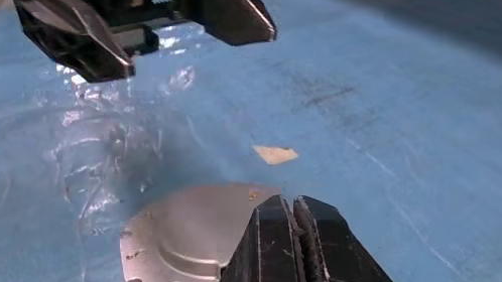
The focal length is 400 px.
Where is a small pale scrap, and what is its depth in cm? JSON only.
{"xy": [274, 154], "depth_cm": 30.9}
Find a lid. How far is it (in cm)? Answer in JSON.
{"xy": [194, 243], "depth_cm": 18.8}
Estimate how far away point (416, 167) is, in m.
0.288
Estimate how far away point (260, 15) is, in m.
0.177
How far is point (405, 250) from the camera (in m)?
0.233
